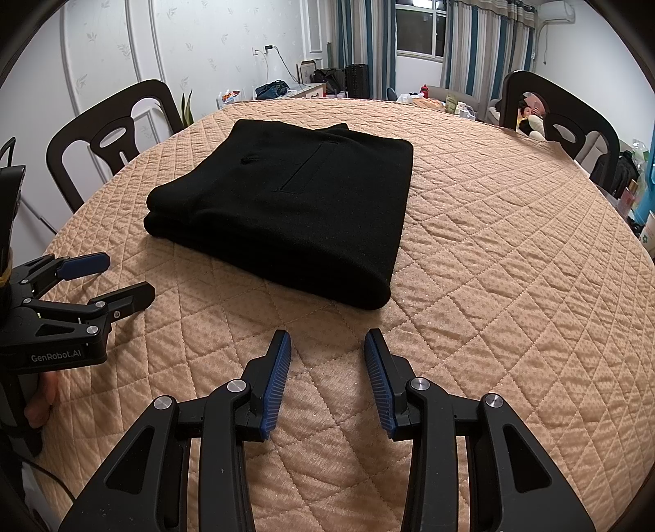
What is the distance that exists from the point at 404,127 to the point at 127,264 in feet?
1.303

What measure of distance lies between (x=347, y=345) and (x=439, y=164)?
0.233 meters

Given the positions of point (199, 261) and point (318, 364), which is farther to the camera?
point (199, 261)

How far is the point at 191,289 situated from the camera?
15.1 cm

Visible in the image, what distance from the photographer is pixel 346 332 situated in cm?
12.8

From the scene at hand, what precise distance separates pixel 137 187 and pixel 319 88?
2866mm

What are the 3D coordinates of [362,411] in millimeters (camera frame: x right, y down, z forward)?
(17, 62, 102)

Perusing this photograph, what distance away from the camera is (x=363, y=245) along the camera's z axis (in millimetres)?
131

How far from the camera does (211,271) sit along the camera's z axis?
0.161m

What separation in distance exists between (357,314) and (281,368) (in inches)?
2.14

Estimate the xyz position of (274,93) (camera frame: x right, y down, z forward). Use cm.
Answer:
(-44.0, -157.0, 173.6)

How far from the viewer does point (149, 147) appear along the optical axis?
111.1 cm

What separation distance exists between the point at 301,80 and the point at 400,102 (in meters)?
1.640

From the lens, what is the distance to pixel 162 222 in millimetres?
173

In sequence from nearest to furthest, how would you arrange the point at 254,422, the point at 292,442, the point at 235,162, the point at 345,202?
the point at 254,422 < the point at 292,442 < the point at 345,202 < the point at 235,162

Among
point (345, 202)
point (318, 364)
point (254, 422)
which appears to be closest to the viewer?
point (254, 422)

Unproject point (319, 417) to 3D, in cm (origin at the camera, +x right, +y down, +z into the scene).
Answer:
(-0.3, 6.5, 10.1)

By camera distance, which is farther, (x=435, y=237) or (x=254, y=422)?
(x=435, y=237)

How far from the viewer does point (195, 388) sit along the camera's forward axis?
0.360 ft

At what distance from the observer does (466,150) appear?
0.279m

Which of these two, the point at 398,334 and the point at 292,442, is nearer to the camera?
the point at 292,442

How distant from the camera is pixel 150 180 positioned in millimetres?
274

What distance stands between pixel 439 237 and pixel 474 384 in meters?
0.106
